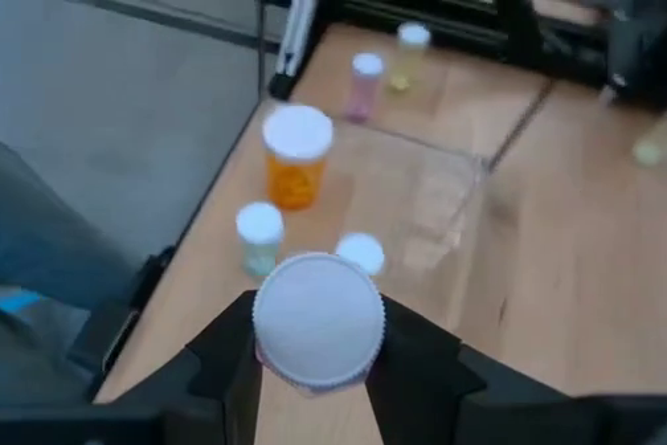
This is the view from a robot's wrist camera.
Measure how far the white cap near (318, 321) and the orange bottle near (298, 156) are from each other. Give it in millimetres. Somewhere around 196 mm.
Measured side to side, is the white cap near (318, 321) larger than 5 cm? nope
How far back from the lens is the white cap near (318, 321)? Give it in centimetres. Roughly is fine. Roughly 8 cm.
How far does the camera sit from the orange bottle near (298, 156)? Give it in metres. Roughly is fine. That's 0.27 m.
